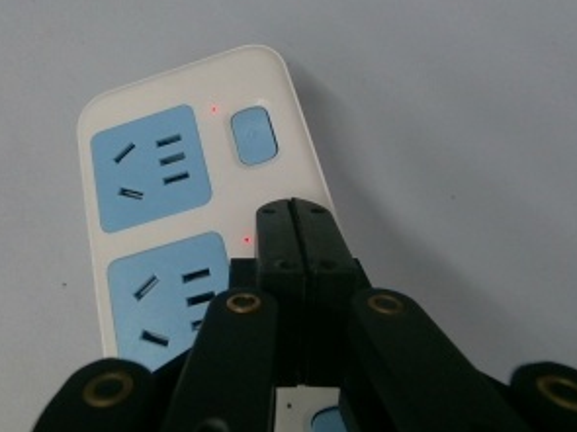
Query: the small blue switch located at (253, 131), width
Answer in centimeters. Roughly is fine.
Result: 1
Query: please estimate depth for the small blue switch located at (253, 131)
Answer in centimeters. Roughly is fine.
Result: 12
